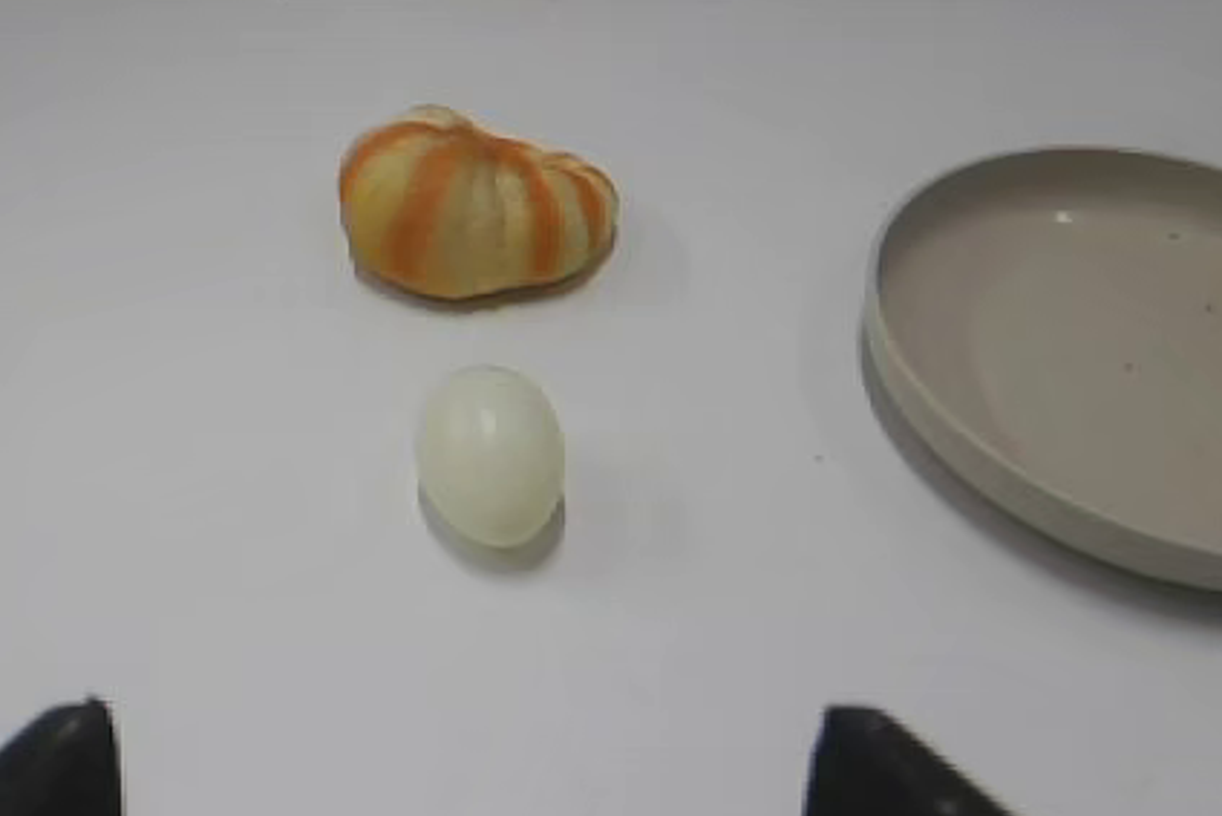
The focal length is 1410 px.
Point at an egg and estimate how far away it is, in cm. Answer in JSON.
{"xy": [491, 454], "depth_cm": 43.0}
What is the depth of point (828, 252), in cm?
56.3
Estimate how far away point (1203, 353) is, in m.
0.52
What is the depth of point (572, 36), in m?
0.68
